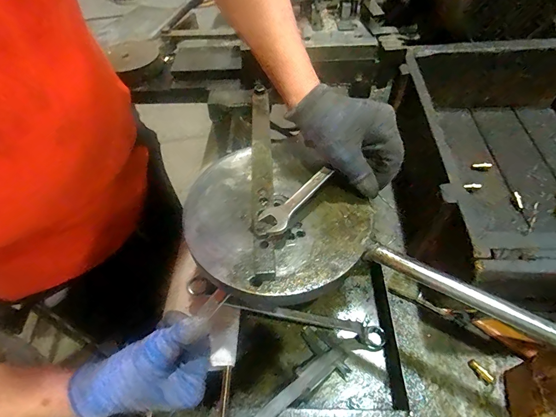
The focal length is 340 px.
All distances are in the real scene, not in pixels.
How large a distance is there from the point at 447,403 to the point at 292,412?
0.17 metres

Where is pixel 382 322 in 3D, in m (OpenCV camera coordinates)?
(0.147, 0.161, 0.474)

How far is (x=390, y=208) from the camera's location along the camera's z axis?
0.52 m

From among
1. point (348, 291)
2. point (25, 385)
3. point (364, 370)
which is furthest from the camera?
point (348, 291)

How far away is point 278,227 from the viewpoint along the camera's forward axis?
299 mm

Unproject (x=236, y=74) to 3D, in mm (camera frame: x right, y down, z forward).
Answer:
(-60, -194, 488)

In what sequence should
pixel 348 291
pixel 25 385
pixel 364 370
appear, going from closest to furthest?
pixel 25 385 < pixel 364 370 < pixel 348 291

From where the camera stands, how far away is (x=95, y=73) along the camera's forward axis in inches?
12.25

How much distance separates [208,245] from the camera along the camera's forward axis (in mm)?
317

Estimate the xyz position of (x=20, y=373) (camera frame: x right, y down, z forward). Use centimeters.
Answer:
(-21.6, 13.8, 28.2)

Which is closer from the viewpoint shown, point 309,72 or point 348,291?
point 309,72

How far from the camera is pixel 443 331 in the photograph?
401mm

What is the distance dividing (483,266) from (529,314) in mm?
47

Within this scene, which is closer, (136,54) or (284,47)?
(284,47)

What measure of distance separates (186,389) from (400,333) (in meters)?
0.26

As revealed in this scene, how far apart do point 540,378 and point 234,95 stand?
464 mm

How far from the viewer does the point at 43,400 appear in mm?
267

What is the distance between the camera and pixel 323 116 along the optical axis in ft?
1.01

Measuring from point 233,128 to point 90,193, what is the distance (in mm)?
197

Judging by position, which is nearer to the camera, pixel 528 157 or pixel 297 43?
pixel 297 43

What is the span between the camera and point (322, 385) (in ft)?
1.38

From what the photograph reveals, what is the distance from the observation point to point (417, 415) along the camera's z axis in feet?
1.14

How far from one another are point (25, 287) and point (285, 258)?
13.44 inches
